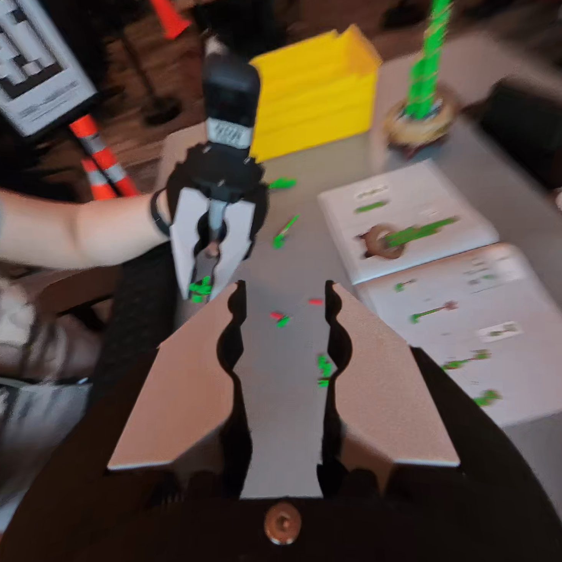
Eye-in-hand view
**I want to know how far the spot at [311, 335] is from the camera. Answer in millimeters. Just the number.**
355

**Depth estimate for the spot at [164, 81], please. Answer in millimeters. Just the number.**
3468

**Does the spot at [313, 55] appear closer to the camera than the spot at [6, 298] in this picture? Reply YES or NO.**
NO

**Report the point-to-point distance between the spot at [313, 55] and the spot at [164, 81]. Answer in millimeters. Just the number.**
3464

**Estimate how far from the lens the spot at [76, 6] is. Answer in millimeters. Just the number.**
3006

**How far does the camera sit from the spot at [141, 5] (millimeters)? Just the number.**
5224

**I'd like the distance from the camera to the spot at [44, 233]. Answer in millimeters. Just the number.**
437

